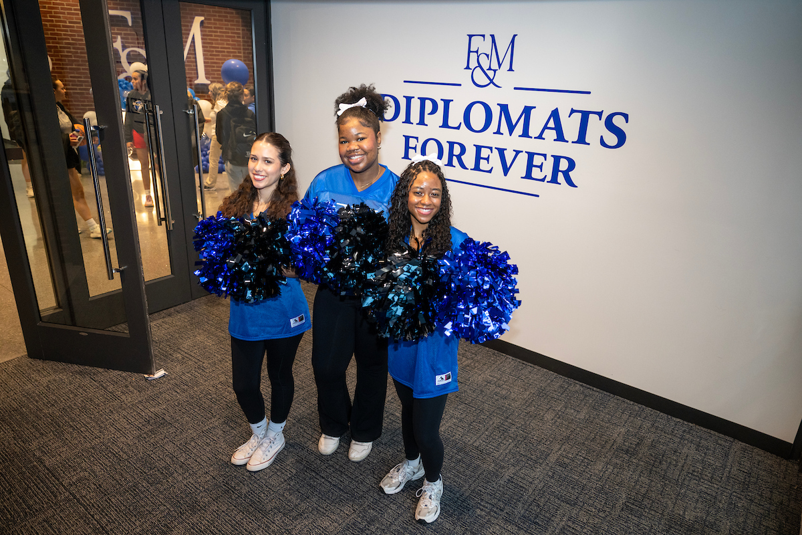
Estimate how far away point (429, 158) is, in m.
2.007
